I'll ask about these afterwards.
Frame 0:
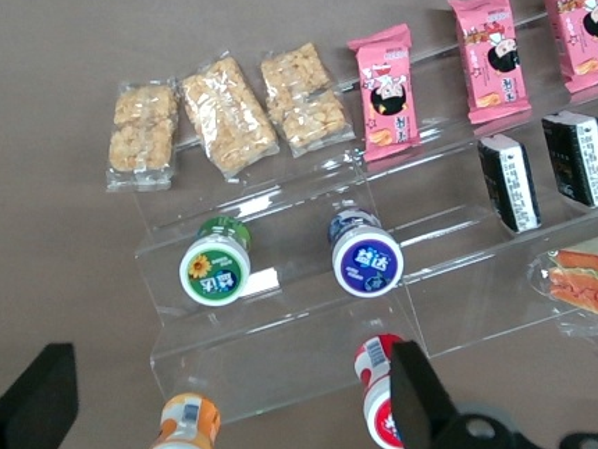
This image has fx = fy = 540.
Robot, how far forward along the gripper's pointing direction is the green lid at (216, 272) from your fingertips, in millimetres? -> 266
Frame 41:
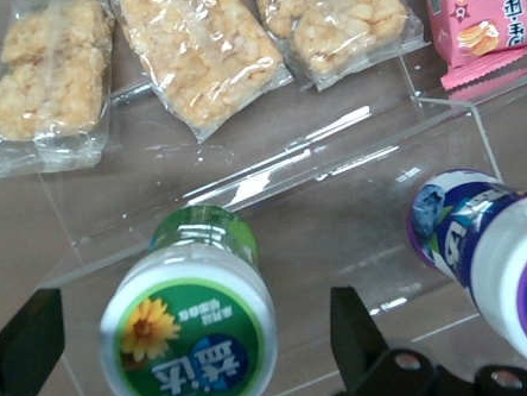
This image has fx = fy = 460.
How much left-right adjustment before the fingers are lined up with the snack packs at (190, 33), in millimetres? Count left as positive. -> +14
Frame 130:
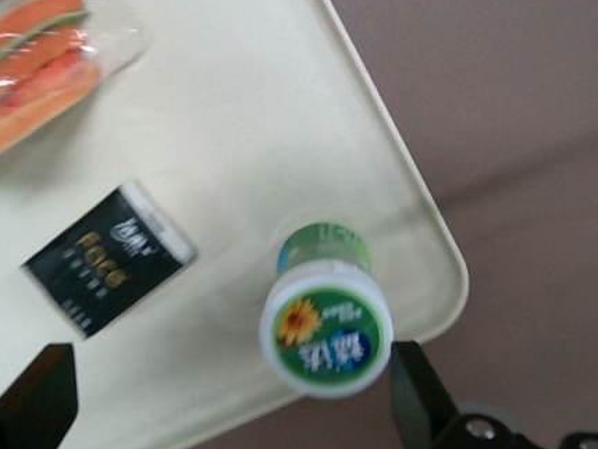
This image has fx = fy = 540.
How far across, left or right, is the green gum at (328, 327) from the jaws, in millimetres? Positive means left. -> -32
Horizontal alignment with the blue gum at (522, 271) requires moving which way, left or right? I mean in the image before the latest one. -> right
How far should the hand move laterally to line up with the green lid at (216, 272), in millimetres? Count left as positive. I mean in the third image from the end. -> +36
